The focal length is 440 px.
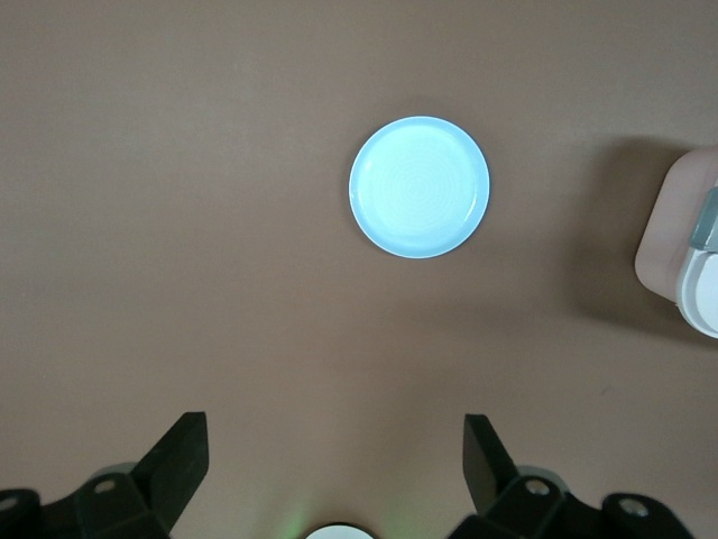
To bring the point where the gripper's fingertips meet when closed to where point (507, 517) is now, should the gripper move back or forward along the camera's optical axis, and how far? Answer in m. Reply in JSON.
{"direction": "back", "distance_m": 0.071}

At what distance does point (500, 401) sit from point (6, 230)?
0.774m

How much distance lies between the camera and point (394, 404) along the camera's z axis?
666mm

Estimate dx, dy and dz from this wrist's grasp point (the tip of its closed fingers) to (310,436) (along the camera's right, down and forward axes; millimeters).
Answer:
(-72, 192, 518)

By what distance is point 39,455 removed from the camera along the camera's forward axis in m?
0.706

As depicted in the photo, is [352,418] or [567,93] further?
[352,418]

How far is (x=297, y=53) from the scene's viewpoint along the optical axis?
56.5cm

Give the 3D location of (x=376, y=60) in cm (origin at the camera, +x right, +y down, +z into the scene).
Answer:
(1.8, -27.9, 56.4)

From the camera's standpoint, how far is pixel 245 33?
562 millimetres

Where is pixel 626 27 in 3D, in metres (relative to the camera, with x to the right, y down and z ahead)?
(0.334, -0.312, 0.546)

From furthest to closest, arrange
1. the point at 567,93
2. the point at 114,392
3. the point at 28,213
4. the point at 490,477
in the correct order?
the point at 114,392 > the point at 28,213 > the point at 567,93 > the point at 490,477

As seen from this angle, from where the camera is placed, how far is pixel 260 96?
578mm

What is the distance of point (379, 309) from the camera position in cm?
63.5

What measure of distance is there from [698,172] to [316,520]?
0.733 metres

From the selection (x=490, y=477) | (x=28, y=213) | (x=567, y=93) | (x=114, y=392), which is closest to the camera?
(x=490, y=477)

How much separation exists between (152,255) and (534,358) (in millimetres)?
582

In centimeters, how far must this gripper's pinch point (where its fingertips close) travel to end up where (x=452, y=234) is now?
46.8

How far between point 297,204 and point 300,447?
38.0cm

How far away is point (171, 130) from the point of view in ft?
1.939

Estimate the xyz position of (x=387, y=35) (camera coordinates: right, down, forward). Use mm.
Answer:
(32, -308, 557)

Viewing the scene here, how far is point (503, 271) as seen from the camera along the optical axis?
2.024ft

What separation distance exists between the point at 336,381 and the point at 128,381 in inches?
12.78

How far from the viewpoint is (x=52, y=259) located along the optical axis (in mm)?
635

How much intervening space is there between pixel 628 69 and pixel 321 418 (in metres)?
0.647

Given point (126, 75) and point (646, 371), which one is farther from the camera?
point (646, 371)

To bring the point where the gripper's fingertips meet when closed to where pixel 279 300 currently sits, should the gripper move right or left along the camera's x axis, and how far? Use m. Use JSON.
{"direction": "left", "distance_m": 0.111}

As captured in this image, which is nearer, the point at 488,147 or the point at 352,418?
the point at 488,147
